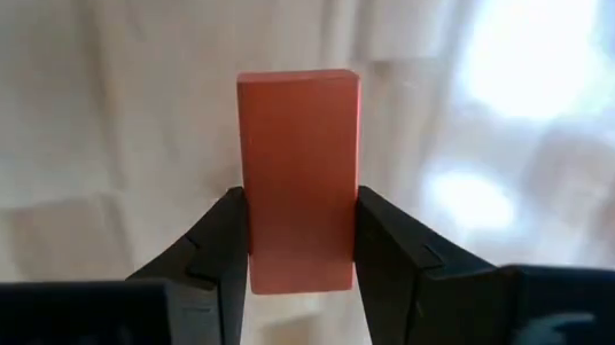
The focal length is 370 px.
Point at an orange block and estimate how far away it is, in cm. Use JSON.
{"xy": [297, 104], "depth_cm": 8.6}
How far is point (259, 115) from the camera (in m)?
0.086
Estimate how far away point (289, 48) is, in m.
0.135
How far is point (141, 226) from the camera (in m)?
0.146
